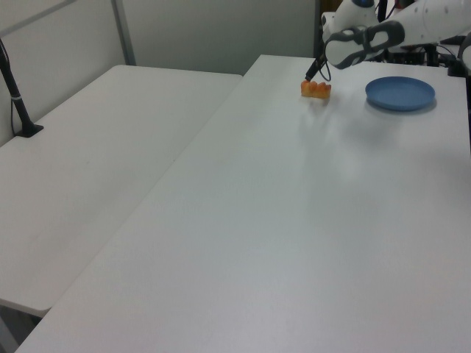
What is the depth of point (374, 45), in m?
1.13
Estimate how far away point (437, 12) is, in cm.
99.3
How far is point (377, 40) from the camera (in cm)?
112.0
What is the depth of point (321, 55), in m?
1.43
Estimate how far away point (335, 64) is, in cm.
125.1
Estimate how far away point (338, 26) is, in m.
1.30
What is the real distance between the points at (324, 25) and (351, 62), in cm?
22.4
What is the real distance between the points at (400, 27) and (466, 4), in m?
0.16
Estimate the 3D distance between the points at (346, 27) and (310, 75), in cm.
22.3
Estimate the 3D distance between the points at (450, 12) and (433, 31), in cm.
6.0
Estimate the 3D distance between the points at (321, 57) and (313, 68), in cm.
4.0
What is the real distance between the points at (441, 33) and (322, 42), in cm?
44.0
